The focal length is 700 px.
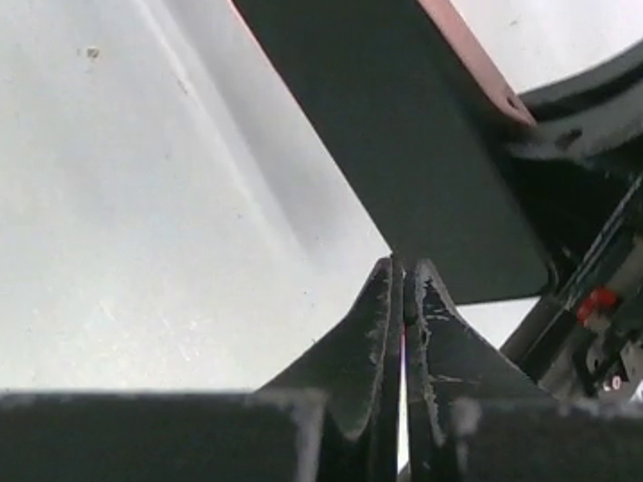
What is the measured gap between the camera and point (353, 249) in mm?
340

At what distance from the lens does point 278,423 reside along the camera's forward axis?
0.117ft

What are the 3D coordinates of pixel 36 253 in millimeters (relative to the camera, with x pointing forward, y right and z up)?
(250, -97, -3)

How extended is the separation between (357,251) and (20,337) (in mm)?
152

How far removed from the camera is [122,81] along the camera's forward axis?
0.874 feet

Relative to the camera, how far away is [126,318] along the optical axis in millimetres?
271

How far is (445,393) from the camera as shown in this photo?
79 mm

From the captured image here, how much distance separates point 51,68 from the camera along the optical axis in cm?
25.0

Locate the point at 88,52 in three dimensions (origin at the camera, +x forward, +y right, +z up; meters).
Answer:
(0.258, -0.084, 0.069)

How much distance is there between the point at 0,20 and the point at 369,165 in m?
0.132

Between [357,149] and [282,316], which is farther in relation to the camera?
[282,316]

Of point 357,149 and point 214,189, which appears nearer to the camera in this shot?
point 357,149

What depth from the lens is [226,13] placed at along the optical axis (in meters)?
0.292

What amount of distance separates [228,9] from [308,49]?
0.090 metres

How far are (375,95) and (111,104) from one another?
4.14 inches

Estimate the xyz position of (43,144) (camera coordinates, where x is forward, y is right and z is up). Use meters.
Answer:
(0.250, -0.095, 0.034)

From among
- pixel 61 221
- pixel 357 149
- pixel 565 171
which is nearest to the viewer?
pixel 565 171

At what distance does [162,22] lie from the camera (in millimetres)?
275

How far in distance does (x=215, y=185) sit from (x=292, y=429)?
26.1 cm

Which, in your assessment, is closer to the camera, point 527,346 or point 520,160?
point 520,160

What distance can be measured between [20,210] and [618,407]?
243 millimetres

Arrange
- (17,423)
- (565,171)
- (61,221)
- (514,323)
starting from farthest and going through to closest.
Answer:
(514,323), (61,221), (565,171), (17,423)

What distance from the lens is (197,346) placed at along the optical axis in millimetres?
290
